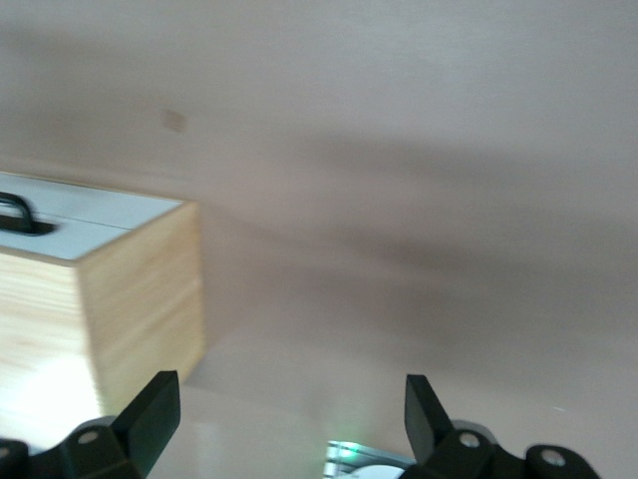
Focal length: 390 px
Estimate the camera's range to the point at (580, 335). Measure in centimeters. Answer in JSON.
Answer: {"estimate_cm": 45.9}
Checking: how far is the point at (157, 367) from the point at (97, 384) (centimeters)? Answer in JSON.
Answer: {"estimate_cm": 10.4}
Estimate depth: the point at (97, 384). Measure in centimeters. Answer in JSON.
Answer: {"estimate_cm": 38.6}
